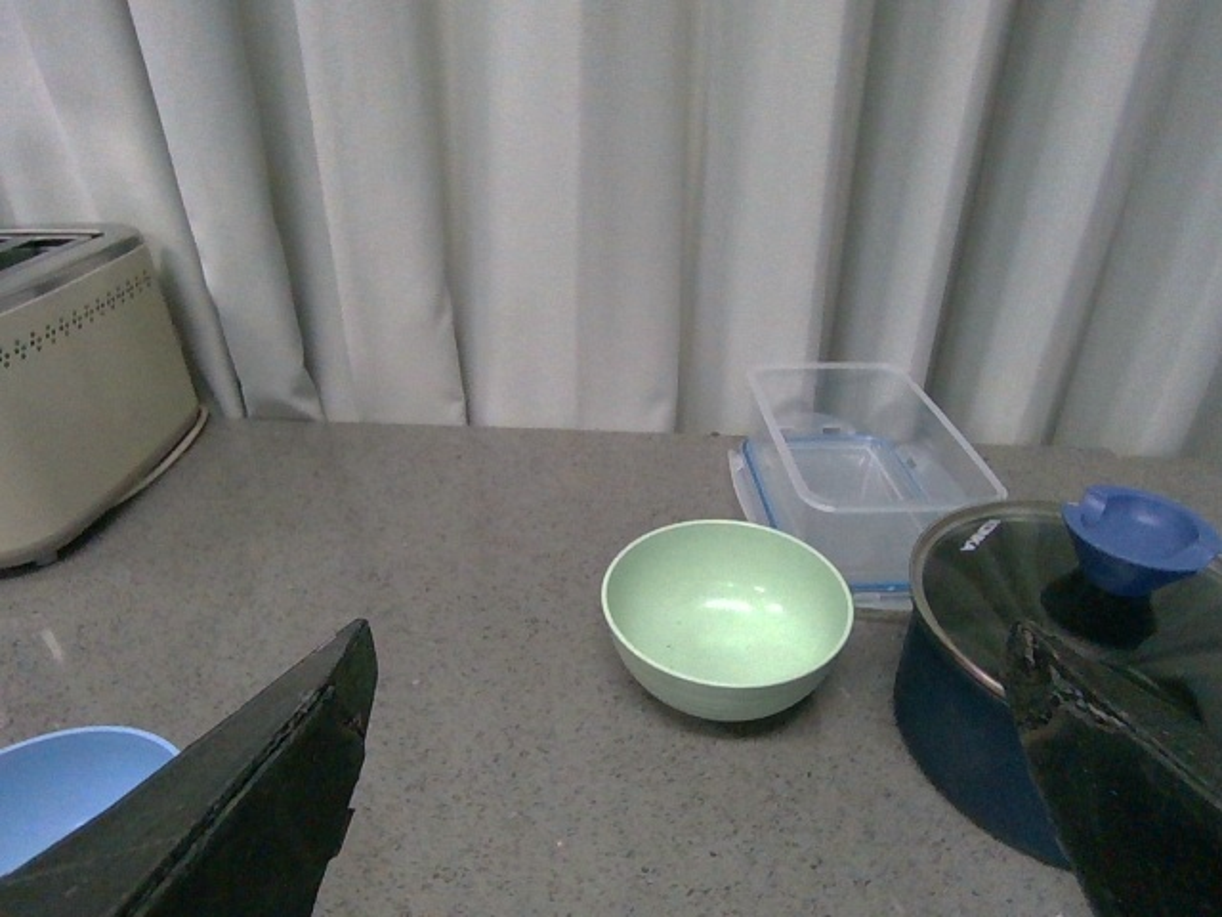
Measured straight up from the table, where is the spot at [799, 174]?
228 millimetres.

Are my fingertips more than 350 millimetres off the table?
No.

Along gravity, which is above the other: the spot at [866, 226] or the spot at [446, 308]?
The spot at [866, 226].

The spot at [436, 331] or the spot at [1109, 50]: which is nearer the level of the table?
The spot at [436, 331].

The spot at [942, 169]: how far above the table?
231 millimetres.

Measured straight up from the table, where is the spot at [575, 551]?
0 millimetres.

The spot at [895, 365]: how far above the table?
74 millimetres.

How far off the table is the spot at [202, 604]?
0 millimetres.

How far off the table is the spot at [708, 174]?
226 millimetres.

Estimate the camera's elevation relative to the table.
327 millimetres.

